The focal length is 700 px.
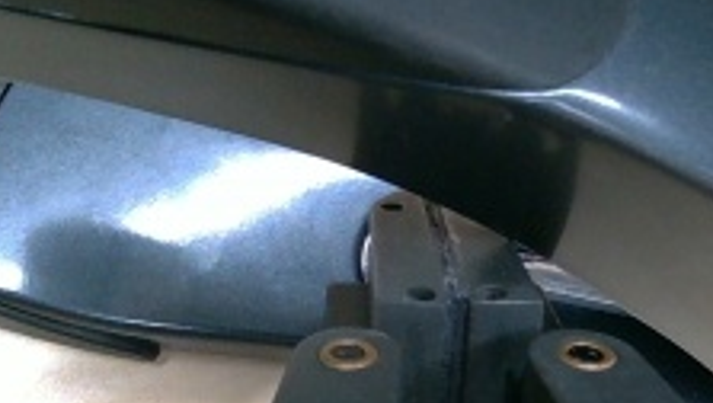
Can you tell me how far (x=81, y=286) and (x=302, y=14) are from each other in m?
0.08

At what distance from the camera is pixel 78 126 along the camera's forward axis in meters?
0.13

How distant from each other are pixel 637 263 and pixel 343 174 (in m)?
0.07

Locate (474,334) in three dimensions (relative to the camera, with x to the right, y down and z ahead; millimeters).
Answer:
(14, 16, 80)

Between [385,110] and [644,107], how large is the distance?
2.6 cm

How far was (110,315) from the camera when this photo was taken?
0.12 meters

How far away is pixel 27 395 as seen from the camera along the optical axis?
0.13 metres

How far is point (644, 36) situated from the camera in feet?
0.23

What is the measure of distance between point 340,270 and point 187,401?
0.133ft

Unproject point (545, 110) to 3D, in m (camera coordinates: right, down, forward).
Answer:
(0.018, -0.009, 0.067)

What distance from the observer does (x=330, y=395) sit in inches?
2.67

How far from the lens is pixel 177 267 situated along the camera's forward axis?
126mm

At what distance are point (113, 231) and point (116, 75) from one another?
2.43 inches

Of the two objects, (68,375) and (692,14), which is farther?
(68,375)

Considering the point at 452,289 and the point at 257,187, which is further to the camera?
the point at 257,187

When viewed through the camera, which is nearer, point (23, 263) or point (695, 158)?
point (695, 158)

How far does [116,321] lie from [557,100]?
0.290 feet

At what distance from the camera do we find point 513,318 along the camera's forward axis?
8.1 centimetres

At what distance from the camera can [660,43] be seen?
0.07m

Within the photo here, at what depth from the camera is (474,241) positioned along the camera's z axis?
0.317ft

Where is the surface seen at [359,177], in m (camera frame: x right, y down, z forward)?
(0.001, -0.004, 0.133)
